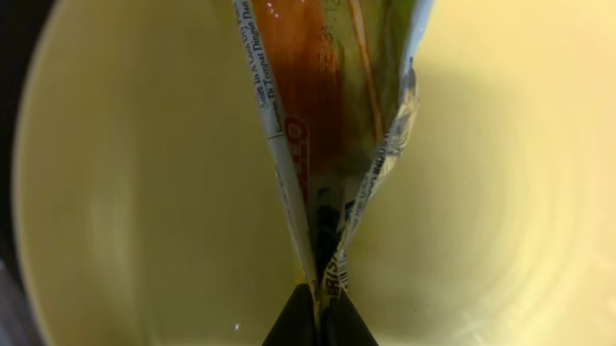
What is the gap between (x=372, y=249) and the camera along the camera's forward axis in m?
0.105

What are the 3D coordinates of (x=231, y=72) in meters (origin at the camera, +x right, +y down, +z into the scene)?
(-0.022, -0.029, 0.106)

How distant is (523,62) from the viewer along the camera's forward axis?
0.325ft

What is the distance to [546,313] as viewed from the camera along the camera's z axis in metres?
0.101

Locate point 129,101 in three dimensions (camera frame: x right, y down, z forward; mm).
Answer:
(-48, -19, 100)

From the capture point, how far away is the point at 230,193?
10.8 cm

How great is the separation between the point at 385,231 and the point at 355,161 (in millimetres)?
23

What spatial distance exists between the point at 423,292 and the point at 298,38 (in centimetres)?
7.8

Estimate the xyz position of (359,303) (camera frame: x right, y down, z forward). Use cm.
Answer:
(1.5, 3.8, 10.6)

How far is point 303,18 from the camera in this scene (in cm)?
9.4

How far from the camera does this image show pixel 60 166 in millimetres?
98

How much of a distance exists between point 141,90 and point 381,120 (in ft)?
0.215

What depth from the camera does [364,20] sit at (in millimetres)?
94

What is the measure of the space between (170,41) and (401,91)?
0.208ft

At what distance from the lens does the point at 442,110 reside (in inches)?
4.02

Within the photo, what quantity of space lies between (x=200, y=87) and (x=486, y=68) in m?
0.080

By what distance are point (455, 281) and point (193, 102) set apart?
0.296 feet

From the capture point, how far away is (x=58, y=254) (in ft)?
0.327
